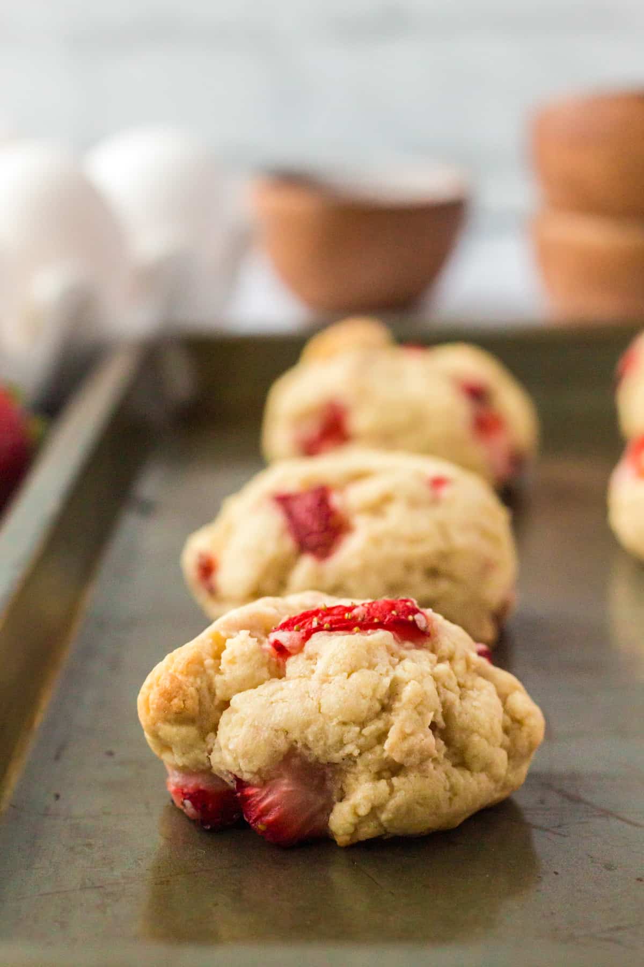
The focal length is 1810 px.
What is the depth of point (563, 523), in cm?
38.1
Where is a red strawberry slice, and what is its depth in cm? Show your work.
Pixel: (355, 623)
Endpoints: (269, 634), (426, 615)
Span in pixels = sqrt((426 - 269)**2 + (634 - 615)**2) = 158 px
Real span ~ 2.5 cm
Depth = focal length * real span / span in pixels = 1810 * 2.5 / 158 = 28.6 cm
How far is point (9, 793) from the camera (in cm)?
29.8
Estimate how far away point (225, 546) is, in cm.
34.1
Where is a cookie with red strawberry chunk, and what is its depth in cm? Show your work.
Pixel: (338, 720)
Endpoints: (141, 714), (541, 728)
Span in pixels = sqrt((541 - 141)**2 + (728 - 714)**2) = 400 px
Real span ~ 6.3 cm
Depth = focal length * real span / span in pixels = 1810 * 6.3 / 400 = 28.5 cm
